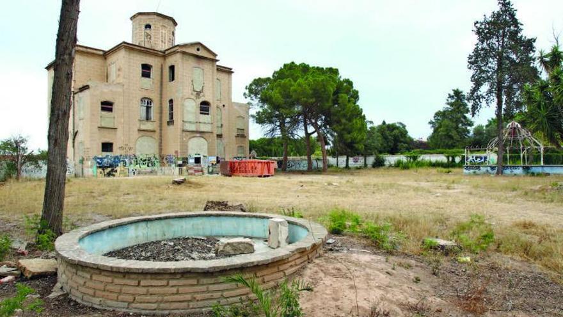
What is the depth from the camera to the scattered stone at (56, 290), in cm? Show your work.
Opposite edges: (46, 297), (62, 288)
True size across the line of sight ≈ 23.2 cm
Size in the image = √((62 - 46)² + (297 - 288)²) = 18 px
Focal length ≈ 360 px
Distance from the camera = focal length × true size / size in the image = 360 × 23.2 / 18 = 464.0 cm
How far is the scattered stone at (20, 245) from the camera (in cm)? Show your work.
Opposite edges: (11, 244), (27, 244)
True size across the line of sight ≈ 29.9 cm
Size in the image = 27 - 11 = 16 px
Distance from the camera = focal length × true size / size in the image = 360 × 29.9 / 16 = 672.8 cm
